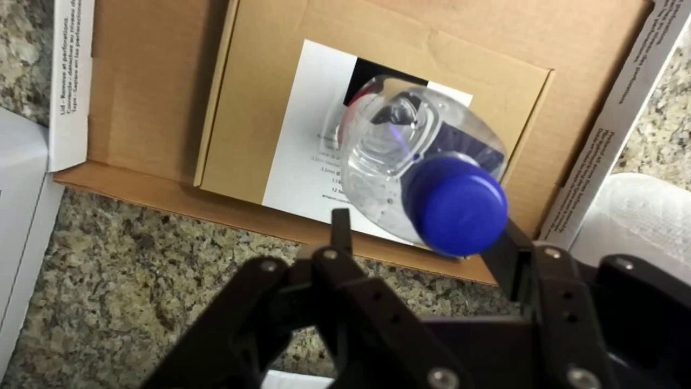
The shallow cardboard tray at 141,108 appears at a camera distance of 0.305 metres.
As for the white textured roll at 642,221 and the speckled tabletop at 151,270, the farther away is the speckled tabletop.
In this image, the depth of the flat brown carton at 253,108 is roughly 0.285 metres.
